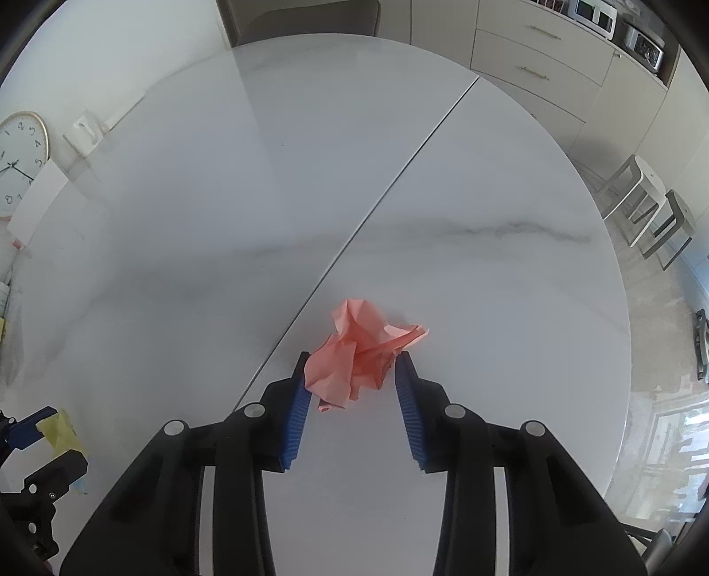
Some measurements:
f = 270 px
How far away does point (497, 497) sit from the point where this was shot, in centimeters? 9.5
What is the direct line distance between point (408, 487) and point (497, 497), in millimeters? 49
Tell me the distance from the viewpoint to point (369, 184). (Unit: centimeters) 17.7
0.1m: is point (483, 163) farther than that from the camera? Yes.
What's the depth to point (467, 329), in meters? 0.133
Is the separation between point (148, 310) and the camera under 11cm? No.
